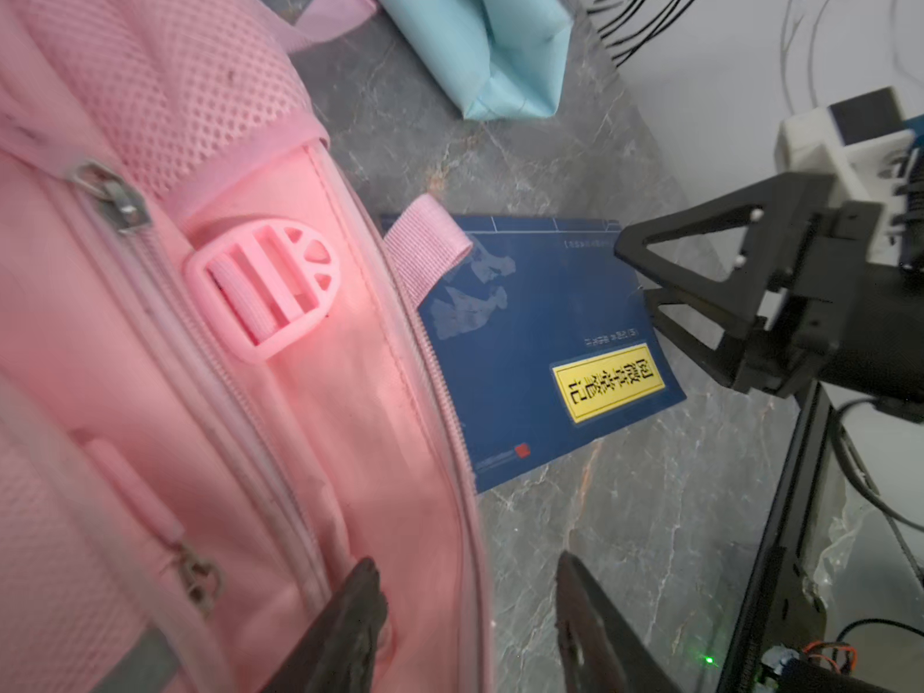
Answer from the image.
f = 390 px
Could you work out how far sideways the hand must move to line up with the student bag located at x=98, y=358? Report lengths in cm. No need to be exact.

left: 9

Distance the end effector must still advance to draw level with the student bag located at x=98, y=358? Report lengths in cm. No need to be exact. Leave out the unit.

2

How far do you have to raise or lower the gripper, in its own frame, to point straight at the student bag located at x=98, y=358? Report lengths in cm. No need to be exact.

up: 4

